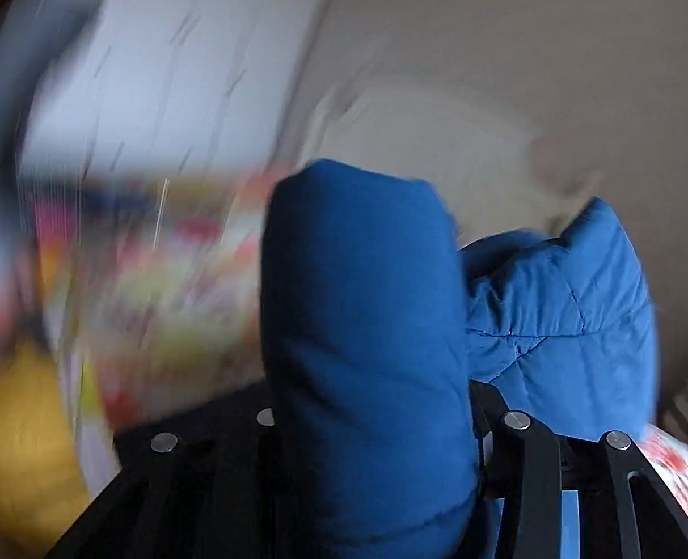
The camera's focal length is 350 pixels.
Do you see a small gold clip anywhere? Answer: no
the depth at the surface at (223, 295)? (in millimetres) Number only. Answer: 401
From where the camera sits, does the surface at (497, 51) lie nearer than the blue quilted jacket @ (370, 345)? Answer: no
